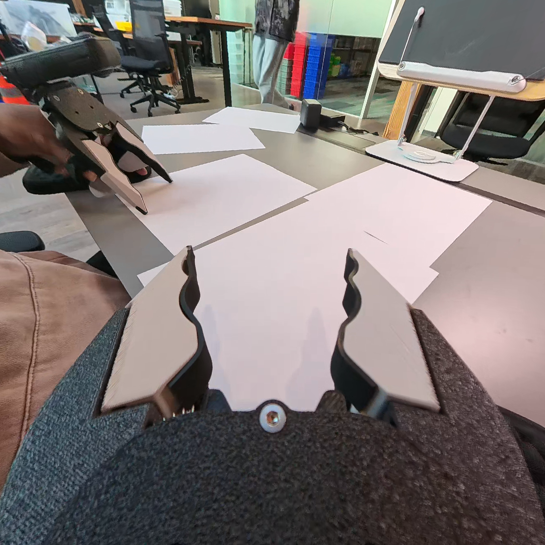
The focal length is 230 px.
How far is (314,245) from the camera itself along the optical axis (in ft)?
1.000

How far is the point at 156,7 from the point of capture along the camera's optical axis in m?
2.767

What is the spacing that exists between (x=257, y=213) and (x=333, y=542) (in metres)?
0.344

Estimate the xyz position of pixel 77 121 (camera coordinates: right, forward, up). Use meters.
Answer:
(-0.234, 0.274, 0.181)

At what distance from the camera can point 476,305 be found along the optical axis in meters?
0.248

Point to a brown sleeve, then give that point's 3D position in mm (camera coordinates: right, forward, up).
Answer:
(44, 324), at (-188, 188, -43)

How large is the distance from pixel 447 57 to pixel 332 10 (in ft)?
14.981

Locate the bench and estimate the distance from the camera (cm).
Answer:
(486, 309), 24.4 cm

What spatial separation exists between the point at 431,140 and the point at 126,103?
443.1 centimetres

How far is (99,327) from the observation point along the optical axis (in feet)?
0.690

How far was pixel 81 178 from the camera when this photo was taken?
0.315m

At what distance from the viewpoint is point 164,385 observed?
62 millimetres

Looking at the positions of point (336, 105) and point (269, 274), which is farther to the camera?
point (336, 105)

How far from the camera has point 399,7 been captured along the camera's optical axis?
458mm

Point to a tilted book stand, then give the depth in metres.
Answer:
(442, 73), 0.420 metres

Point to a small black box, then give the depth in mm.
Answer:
(309, 116), 670 mm

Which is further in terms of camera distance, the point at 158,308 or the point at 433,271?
the point at 433,271

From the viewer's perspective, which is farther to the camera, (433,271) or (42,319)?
(433,271)

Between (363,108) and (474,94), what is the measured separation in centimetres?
223.8

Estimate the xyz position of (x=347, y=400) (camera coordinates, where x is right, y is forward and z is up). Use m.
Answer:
(0.024, 0.073, -0.041)

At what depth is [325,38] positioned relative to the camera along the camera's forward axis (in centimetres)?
369.4
